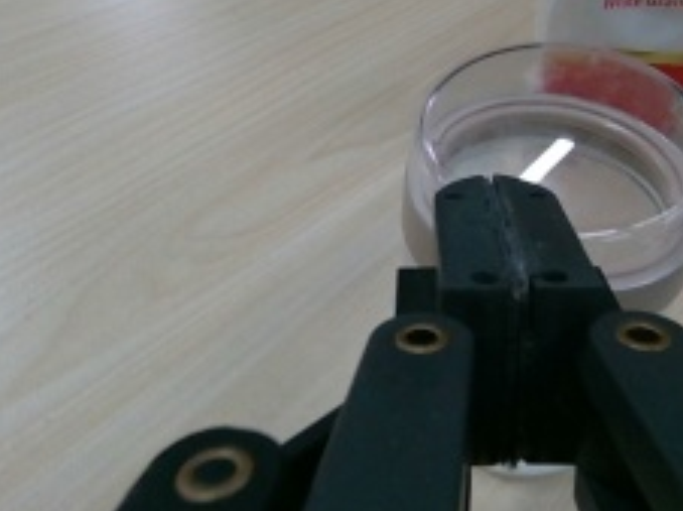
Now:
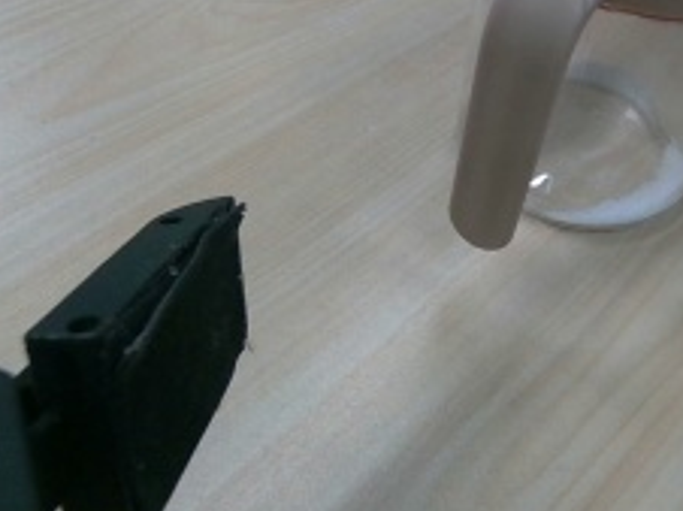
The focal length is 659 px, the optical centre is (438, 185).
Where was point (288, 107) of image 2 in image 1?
[240, 361]
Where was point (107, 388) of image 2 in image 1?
on the gripper
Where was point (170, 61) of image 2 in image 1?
[125, 319]
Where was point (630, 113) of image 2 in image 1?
hidden
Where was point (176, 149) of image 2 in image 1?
[132, 424]
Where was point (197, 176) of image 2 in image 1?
[153, 455]
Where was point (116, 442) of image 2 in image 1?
on the gripper
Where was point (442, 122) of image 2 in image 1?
hidden
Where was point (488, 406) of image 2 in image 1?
out of view
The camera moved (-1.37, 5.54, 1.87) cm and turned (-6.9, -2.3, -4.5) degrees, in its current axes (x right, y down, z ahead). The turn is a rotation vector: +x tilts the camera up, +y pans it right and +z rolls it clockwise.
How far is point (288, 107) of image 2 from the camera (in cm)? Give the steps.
Same point in image 1: (240, 361)
Lens distortion: small
With the camera's turn undone = (240, 361) rotated by (6.9, 2.3, 4.5) degrees = (263, 262)
Shift in y = 262 - 107 = 155 px
Pixels from centre = 262 - 185 = 77 px
Depth = (focal length * move down - pixels from centre * move ahead) / shift = (659 * 5.54 - 77 * 1.87) / 155 = (3650.86 - 143.99) / 155 = 3506.87 / 155 = 22.6 cm
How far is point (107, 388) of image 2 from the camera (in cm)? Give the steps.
Same point in image 1: it moves with the camera, so can't triangulate
Depth by eye: about 6.2 cm
